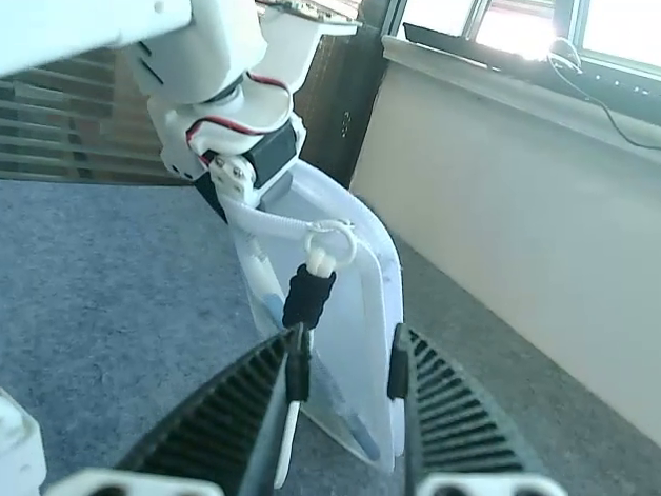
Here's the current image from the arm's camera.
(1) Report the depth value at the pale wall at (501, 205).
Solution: Approximately 0.596 m.
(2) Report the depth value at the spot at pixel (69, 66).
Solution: Approximately 0.597 m.
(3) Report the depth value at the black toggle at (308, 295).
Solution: Approximately 0.208 m.
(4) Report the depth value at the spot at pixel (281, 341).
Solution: Approximately 0.120 m.
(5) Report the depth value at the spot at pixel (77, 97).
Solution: Approximately 0.617 m.
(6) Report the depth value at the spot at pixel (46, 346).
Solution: Approximately 0.366 m.
